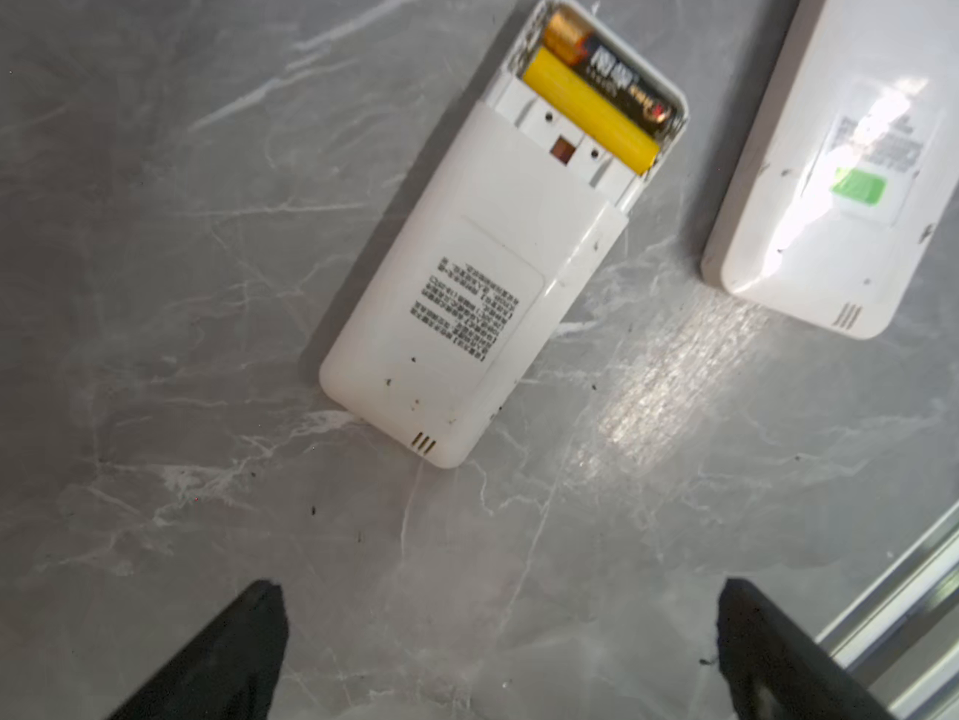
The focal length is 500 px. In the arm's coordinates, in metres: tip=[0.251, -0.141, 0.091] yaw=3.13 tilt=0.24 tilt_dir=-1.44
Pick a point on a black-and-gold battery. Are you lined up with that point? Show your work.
Black-and-gold battery: pixel (616, 82)
Going straight down, the gripper lands at: (506, 424)
Gap right in the image ≈ 0.031 m
Gap up in the image ≈ 0.100 m
Image right, in the arm's axes = (cos(yaw), sin(yaw)) = (cos(3.13), sin(3.13)) = (-1.000, 0.012)
Image up, in the arm's axes = (-sin(yaw), cos(yaw)) = (-0.012, -1.000)
Move = gap right × image right + gap up × image up = 0.031 × (-1.000, 0.012) + 0.100 × (-0.012, -1.000) = (-0.032, -0.100) m
Goal = tip + move = (0.251, -0.141) + (-0.032, -0.100) = (0.219, -0.241) m
Length of the move = √((-0.032)² + (-0.100)²) = 0.105 m
Lined up (within 0.02 m)? 0.105 ≥ 0.02, so no
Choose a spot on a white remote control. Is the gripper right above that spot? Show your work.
White remote control: pixel (486, 289)
Going straight down, the gripper lands at: (506, 424)
Gap right in the image ≈ -0.006 m
Gap up in the image ≈ 0.047 m
Image right, in the arm's axes = (cos(yaw), sin(yaw)) = (cos(3.13), sin(3.13)) = (-1.000, 0.012)
Image up, in the arm's axes = (-sin(yaw), cos(yaw)) = (-0.012, -1.000)
Move = gap right × image right + gap up × image up = -0.006 × (-1.000, 0.012) + 0.047 × (-0.012, -1.000) = (0.005, -0.047) m
Goal = tip + move = (0.251, -0.141) + (0.005, -0.047) = (0.256, -0.188) m
Length of the move = √(0.005² + (-0.047)²) = 0.047 m
Lined up (within 0.02 m)? 0.047 ≥ 0.02, so no
